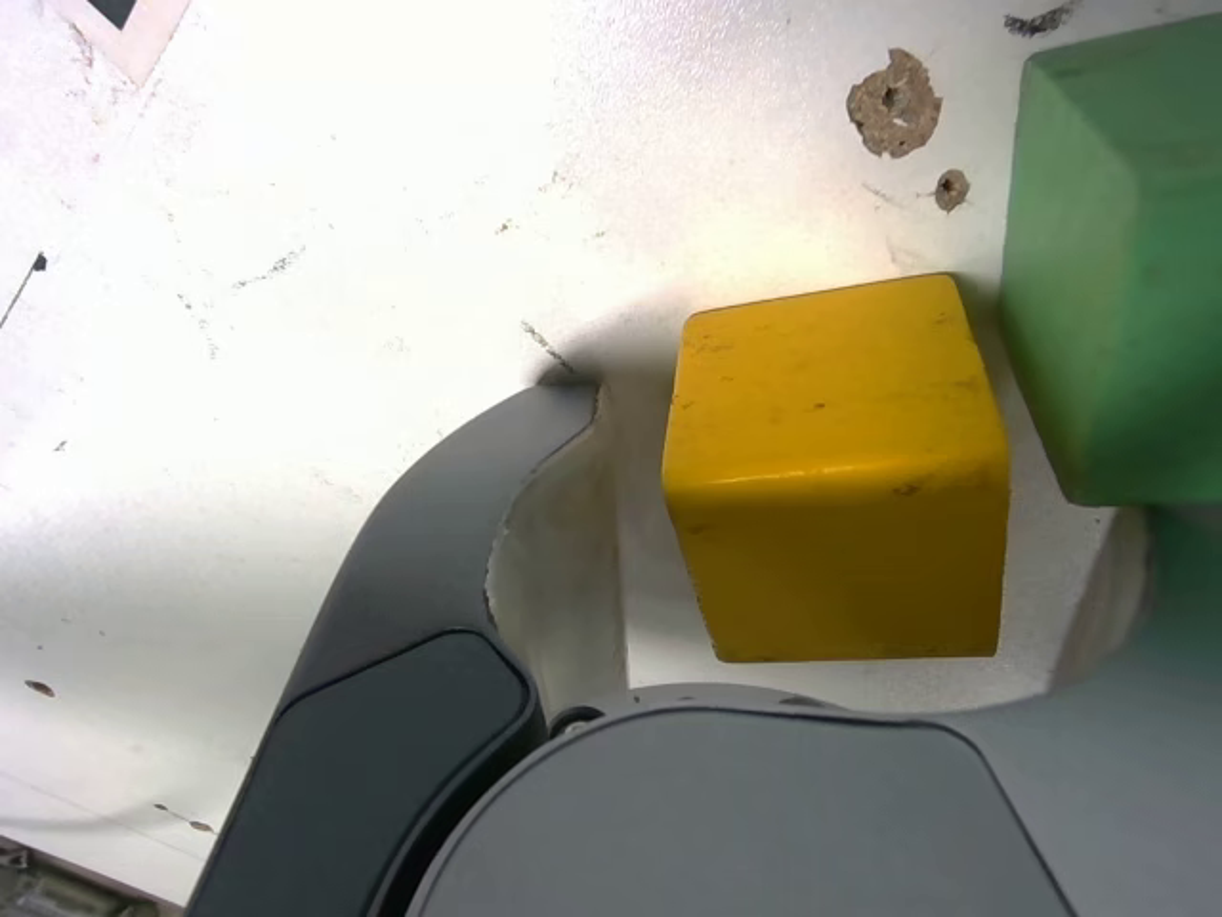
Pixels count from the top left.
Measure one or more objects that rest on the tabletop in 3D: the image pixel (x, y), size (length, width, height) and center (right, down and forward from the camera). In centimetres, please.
1. yellow cube: [835, 465]; [3.9, 3.7, 4.1]; [3.2, 0.1, 11.1] cm

